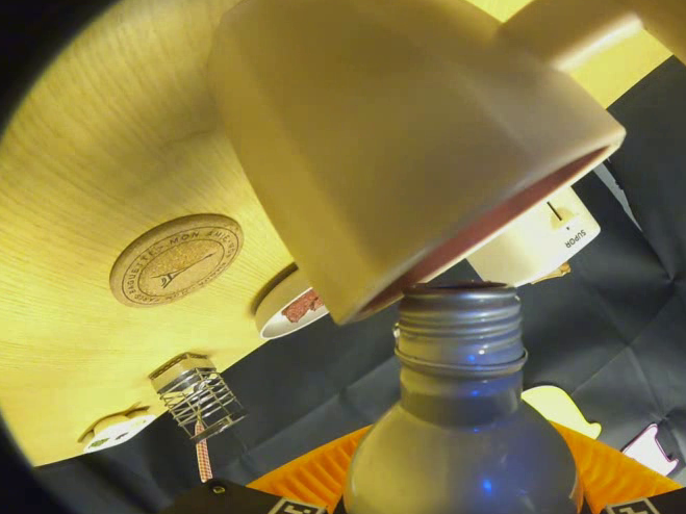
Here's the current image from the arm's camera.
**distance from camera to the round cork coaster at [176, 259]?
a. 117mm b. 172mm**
b. 172mm

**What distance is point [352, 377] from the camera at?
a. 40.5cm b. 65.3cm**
b. 65.3cm

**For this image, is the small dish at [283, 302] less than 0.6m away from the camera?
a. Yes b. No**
a. Yes

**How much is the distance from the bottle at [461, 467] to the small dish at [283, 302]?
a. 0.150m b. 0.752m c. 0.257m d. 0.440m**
c. 0.257m

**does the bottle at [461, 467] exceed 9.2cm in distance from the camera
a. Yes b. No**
b. No

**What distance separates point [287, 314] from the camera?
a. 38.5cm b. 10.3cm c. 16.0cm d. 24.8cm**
a. 38.5cm

